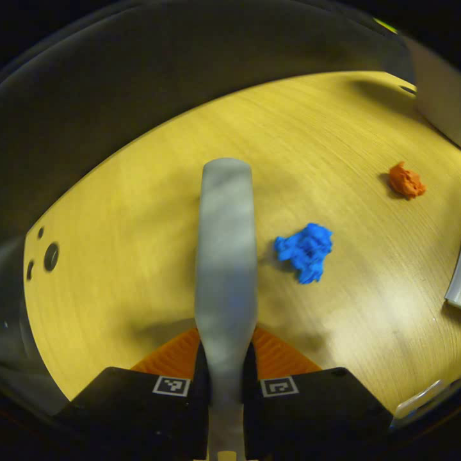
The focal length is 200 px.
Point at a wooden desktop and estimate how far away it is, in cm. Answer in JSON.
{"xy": [121, 256], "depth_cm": 19.7}
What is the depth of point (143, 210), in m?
0.215
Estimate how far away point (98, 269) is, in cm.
19.9
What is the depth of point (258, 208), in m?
0.179
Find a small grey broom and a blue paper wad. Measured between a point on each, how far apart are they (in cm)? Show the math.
Small grey broom: pixel (226, 243), depth ≈ 11.5 cm
Blue paper wad: pixel (305, 251), depth ≈ 13.8 cm
Offset across the image ≈ 5.7 cm
Depth offset = 13.8 - 11.5 = 2.3 cm
Total distance = √(offset across the image² + depth offset²) = √(5.7² + 2.3²) = 6.1 cm
